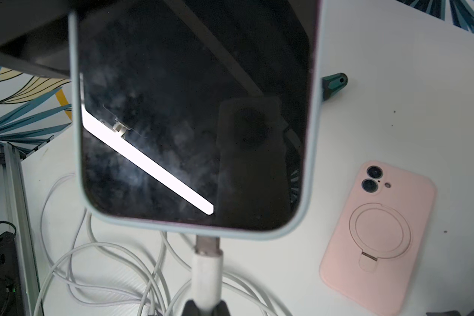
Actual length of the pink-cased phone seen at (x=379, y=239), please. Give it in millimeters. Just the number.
154

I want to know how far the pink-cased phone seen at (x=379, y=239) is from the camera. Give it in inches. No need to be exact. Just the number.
11

